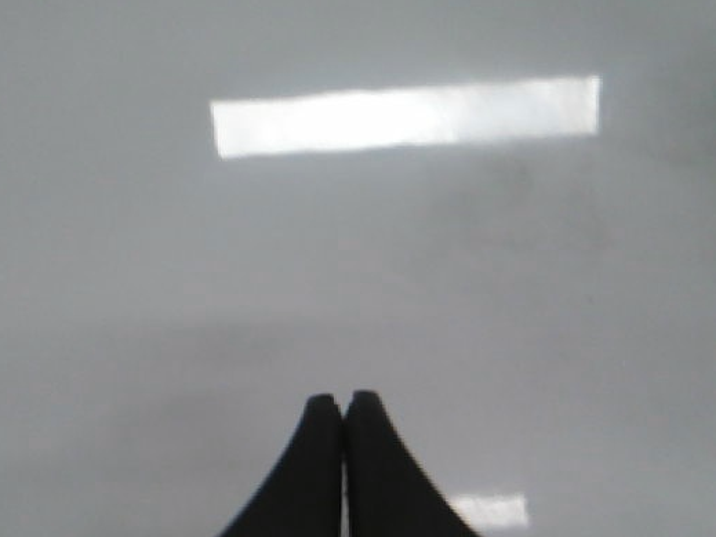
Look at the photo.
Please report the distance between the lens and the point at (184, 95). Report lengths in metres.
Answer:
Roughly 0.188 metres.
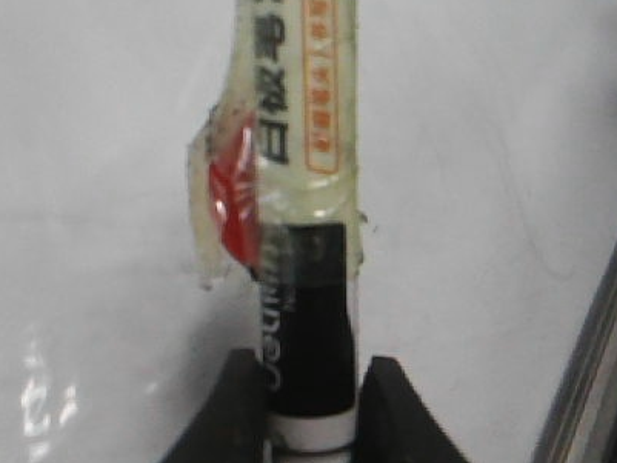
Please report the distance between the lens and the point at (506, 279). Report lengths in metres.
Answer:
Roughly 0.218 metres.
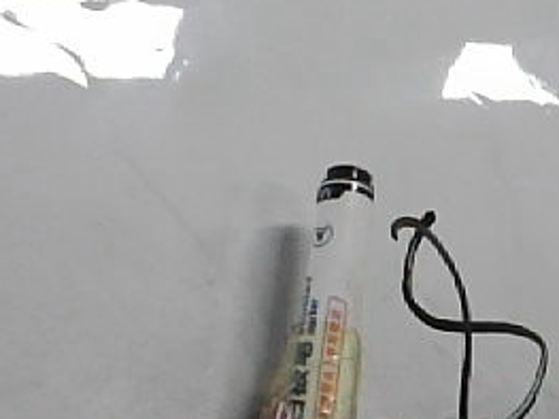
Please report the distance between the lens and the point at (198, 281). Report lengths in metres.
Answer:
Roughly 0.270 metres.
